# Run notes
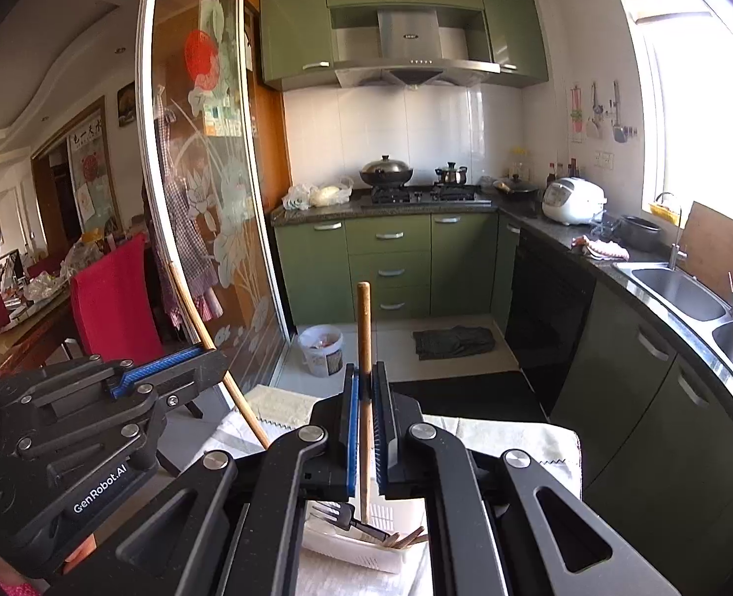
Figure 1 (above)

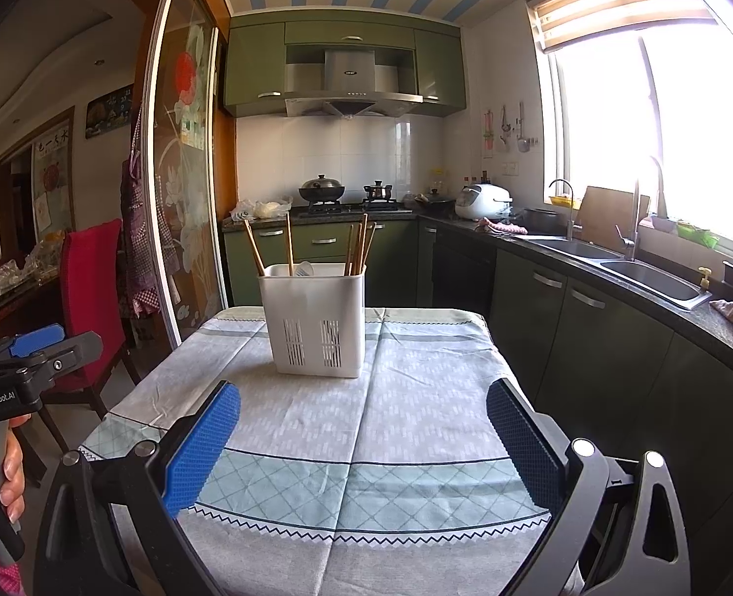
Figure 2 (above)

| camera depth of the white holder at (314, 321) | 1.3 feet |
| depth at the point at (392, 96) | 5.6 feet |
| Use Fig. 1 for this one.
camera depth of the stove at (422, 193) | 5.8 feet |
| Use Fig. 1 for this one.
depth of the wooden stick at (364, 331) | 0.4 feet |
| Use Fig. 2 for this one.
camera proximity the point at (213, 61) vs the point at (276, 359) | the point at (276, 359) |
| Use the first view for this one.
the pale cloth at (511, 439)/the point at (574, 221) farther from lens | the point at (574, 221) |
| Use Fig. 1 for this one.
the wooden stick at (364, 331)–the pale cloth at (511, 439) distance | 1.3 feet |
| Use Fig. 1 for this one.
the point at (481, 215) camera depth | 5.1 feet |
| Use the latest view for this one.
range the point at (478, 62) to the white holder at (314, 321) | 7.7 feet |
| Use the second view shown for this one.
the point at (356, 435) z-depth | 1.1 feet |
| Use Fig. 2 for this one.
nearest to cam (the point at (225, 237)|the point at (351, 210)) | the point at (225, 237) |
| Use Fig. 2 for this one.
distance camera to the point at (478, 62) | 5.4 feet |
